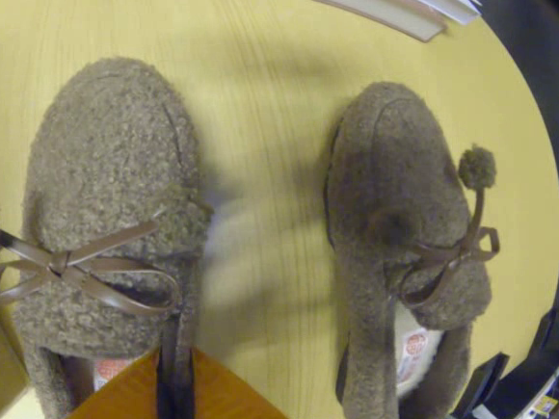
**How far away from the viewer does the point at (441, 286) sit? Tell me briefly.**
The depth is 111 mm.

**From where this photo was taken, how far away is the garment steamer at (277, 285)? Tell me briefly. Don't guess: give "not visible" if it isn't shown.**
not visible

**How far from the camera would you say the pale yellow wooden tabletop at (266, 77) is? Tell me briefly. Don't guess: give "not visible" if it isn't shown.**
Estimated at 192 mm.

